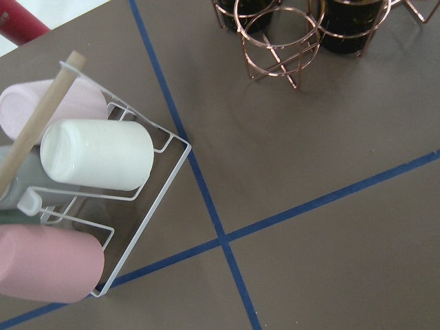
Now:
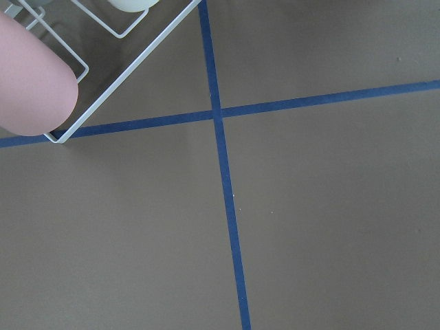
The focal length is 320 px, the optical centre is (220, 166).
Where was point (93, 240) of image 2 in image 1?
out of view
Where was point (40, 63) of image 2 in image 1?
[69, 252]
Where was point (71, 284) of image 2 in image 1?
out of view
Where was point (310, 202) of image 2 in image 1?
[330, 305]
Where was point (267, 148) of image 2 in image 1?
[275, 260]
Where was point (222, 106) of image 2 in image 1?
[226, 232]
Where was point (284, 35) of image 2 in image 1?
[263, 159]
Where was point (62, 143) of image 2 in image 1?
[105, 294]
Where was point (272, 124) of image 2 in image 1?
[273, 238]
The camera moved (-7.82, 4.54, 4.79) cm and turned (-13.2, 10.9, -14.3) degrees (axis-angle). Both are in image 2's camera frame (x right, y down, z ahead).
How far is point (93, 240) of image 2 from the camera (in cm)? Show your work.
Match in image 1: out of view, so can't triangulate
Depth by eye ≈ 34.6 cm
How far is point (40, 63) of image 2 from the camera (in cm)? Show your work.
Match in image 1: (69, 252)
Lens distortion: small
Without the rotation = (69, 252) rotated by (13.2, -10.9, 14.3) degrees = (-18, 131)
Shift in y = 131 - 63 = 68 px
Pixels from centre = 131 - 166 = -35 px
Depth = (focal length * move down - pixels from centre * move ahead) / shift = (320 * 4.54 - (-35) * 4.79) / 68 = (1452.8 - (-167.65)) / 68 = 1620.45 / 68 = 23.8 cm
